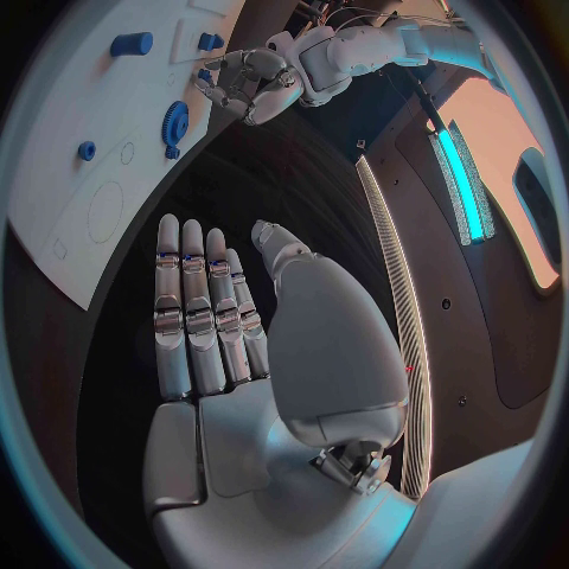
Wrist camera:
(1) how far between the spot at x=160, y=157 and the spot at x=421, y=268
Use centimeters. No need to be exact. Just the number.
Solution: 204
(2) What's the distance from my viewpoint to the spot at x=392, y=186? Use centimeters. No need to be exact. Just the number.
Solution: 183
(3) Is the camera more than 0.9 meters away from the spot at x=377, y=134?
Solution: Yep
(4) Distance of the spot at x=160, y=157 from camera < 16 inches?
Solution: Yep
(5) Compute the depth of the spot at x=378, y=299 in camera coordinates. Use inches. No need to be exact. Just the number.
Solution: 52
